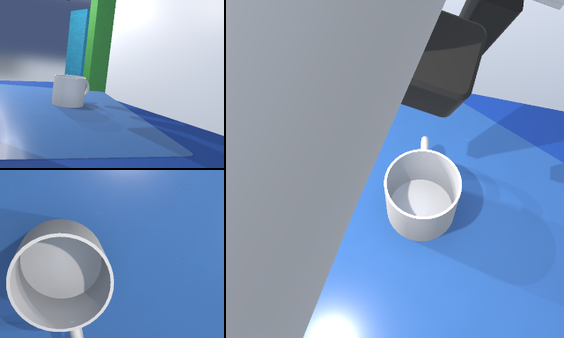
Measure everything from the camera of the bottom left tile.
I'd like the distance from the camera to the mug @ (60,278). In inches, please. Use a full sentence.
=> The photo places the mug @ (60,278) at a depth of 15.3 in.
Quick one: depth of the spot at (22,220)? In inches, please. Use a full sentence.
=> Measured from the camera, the spot at (22,220) is 14.7 in away.
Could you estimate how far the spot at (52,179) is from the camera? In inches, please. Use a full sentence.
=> The camera sees the spot at (52,179) at a depth of 14.4 in.
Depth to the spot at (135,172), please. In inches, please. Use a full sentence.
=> The distance from the camera to the spot at (135,172) is 14.8 in.
